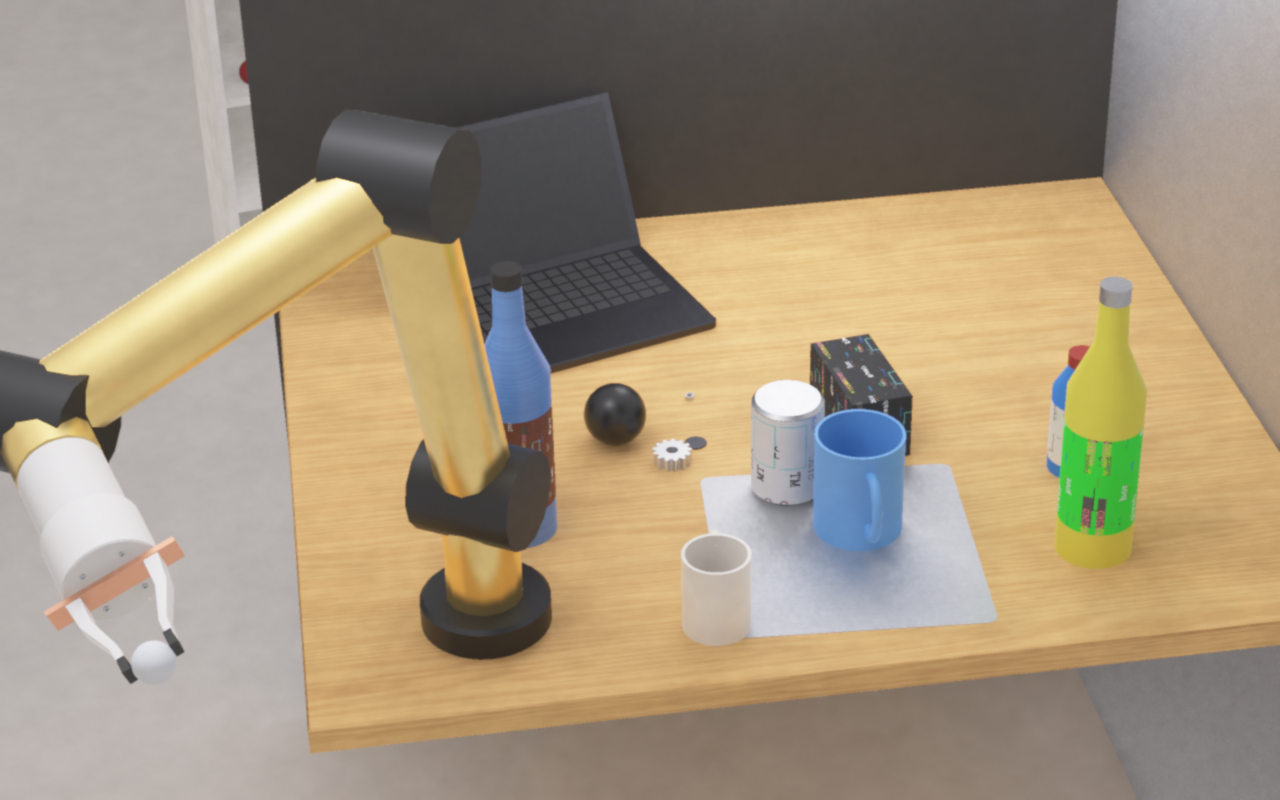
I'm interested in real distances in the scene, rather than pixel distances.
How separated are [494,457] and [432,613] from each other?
19.5 cm

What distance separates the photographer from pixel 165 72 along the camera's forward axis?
17.342 feet

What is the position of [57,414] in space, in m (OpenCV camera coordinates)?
(-0.463, 0.012, 2.072)

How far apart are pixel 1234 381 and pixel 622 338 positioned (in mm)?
677

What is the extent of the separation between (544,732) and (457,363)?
1335mm

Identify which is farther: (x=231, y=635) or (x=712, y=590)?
(x=231, y=635)

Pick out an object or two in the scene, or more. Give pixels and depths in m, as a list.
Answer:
- gear [672,455]: 2.726 m
- bottle [1102,441]: 2.488 m

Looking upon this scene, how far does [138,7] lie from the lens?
5562 mm

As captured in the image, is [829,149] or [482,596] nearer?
[482,596]

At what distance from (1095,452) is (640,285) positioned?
71.3 cm

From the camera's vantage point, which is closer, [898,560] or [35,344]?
[898,560]

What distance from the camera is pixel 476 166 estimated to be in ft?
7.096

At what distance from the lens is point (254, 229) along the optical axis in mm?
2120

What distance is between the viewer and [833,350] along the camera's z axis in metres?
2.781

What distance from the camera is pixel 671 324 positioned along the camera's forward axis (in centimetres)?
295.7

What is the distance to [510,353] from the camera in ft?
8.235

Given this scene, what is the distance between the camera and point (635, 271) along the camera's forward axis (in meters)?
3.060

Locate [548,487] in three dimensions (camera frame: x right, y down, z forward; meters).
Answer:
(-0.086, 0.082, 2.454)
